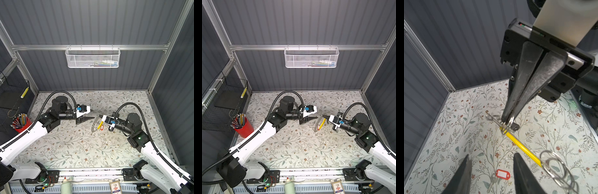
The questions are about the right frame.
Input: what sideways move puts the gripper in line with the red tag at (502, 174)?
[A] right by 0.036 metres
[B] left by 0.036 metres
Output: A
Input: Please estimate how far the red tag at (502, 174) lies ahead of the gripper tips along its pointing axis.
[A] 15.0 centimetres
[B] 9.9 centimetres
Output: A
